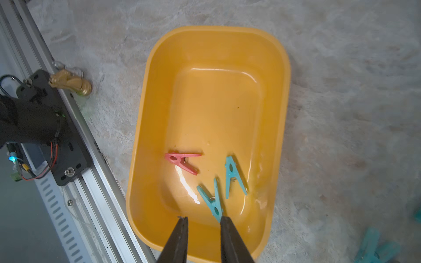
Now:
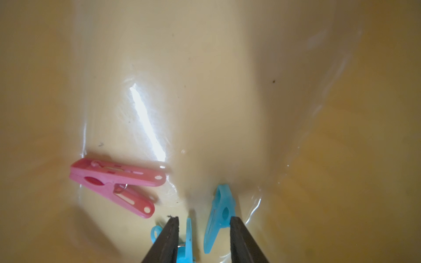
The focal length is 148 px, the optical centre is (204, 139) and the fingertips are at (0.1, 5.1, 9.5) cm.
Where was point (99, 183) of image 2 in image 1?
[175, 158]
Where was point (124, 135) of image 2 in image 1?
[183, 140]
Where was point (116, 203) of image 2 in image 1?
[181, 168]
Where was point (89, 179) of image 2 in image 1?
[171, 157]
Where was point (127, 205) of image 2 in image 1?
[186, 169]
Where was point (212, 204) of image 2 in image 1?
[225, 166]
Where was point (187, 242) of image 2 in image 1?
[216, 193]
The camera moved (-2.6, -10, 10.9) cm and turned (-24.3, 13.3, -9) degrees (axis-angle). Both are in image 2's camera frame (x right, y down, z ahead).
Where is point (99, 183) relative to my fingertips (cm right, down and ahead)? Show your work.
Match in image 1: (175, 158)
Lens distortion: small
Corrected for the turn = (175, 158) rotated by (24.3, -13.3, 9) degrees = (137, 84)
Parallax in y = 84 − 183 = -99 px
Pixels from centre = 84 − 139 = -55 px
Depth = (focal length × move down − pixels from centre × move ahead) / parallax = (148 × (-10) − (-55) × 10.9) / (-99) = (-1480 − (-599.5)) / (-99) = -880.5 / (-99) = 8.9 cm
Right of the camera ≈ -6.3 cm
Down from the camera ≈ 2.4 cm
From the fingertips = (right, down, depth) − fingertips = (-6.3, 2.4, 8.9) − (0.1, 5.1, 9.5) = (-6.4, -2.7, -0.6) cm
Would closing now pinch that exact spot? no
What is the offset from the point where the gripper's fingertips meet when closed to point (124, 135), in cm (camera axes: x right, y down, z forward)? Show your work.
Match in image 1: (183, 140)
Lens distortion: small
Corrected for the turn = (183, 140) rotated by (24.3, -13.3, 9) degrees = (147, 64)
Parallax in y = 64 − 135 = -71 px
Pixels from centre = 64 − 139 = -75 px
Depth = (focal length × move down − pixels from centre × move ahead) / parallax = (148 × (-10) − (-75) × 10.9) / (-71) = (-1480 − (-817.5)) / (-71) = -662.5 / (-71) = 9.3 cm
Right of the camera = (x − centre x) × depth / focal length = (124 − 204) × 9.3 / 148 = -5.0 cm
Down from the camera = (y − centre y) × depth / focal length = (135 − 139) × 9.3 / 148 = -0.3 cm
From the fingertips = (right, down, depth) − fingertips = (-5.0, -0.3, 9.3) − (0.1, 5.1, 9.5) = (-5.1, -5.4, -0.2) cm
Would closing now pinch that exact spot? no
